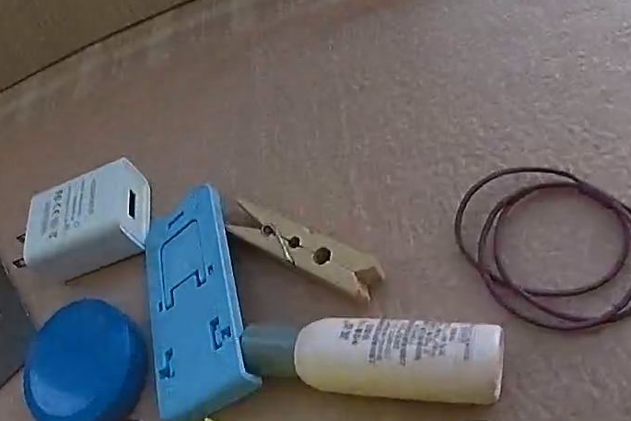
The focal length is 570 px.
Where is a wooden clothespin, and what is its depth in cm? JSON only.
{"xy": [311, 249], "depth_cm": 17.1}
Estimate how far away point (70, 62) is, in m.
0.306
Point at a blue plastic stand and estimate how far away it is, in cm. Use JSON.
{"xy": [196, 304], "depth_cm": 17.5}
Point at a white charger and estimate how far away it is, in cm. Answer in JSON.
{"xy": [87, 216], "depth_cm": 19.7}
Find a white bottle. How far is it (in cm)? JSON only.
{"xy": [394, 361], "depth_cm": 14.0}
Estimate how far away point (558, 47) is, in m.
0.186
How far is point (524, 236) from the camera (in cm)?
16.1
